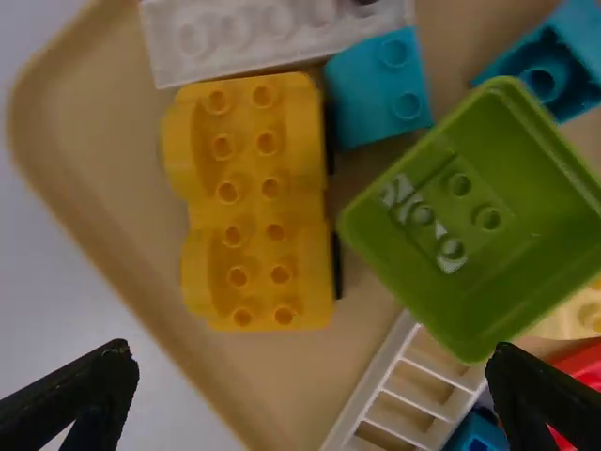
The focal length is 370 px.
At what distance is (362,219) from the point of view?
0.397 feet

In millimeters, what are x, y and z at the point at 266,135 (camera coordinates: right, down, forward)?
(-15, -33, 131)

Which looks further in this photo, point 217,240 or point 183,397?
point 183,397

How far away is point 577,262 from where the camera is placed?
4.39 inches

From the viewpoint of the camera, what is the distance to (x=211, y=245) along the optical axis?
139mm

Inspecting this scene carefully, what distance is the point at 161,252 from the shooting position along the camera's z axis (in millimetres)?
166

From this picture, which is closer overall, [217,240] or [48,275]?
[217,240]

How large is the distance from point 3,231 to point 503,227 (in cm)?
21.7

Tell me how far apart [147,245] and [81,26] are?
92 mm

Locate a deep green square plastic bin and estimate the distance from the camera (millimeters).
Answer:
(526, 255), 124 millimeters

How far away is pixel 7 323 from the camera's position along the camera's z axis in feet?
0.592

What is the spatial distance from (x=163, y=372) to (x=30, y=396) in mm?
124

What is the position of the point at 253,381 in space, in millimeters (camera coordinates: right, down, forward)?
(-26, 72, 174)

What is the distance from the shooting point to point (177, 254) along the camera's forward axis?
0.543ft

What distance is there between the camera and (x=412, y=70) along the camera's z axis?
0.390ft

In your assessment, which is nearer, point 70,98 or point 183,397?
point 70,98

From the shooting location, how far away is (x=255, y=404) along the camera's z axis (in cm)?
17.6

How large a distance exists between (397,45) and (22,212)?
0.586 ft
